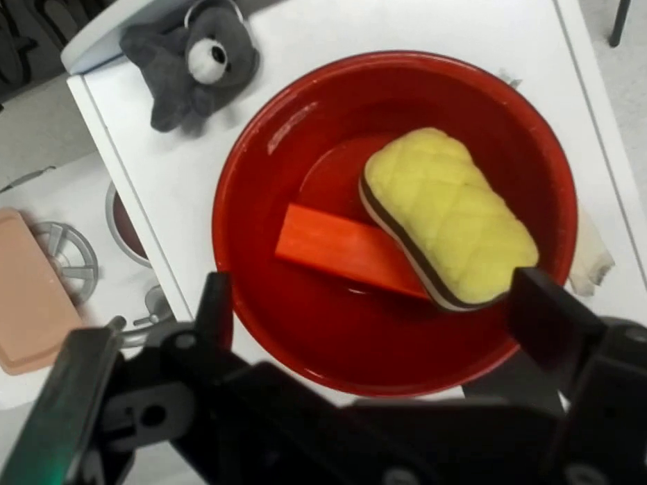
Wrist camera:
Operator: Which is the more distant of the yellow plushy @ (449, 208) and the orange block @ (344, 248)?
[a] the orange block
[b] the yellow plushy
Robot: a
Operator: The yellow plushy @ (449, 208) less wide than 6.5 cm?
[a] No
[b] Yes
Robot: b
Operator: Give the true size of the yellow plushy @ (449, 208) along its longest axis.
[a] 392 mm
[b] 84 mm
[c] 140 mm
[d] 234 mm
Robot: b
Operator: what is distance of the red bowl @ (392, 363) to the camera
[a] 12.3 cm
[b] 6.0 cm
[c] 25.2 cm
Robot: c
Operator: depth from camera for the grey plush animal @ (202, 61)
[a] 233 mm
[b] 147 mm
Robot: a
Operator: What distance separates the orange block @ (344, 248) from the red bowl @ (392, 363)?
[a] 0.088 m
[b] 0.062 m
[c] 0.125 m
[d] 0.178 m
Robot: b
